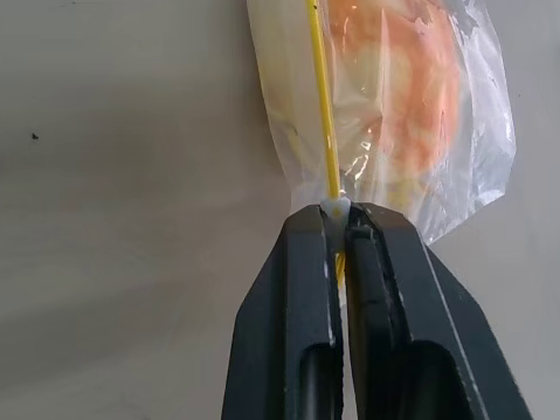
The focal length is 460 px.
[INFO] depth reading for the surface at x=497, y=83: 0.19 m
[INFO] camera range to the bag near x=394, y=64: 0.13 m
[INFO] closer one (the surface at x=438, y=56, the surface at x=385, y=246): the surface at x=385, y=246
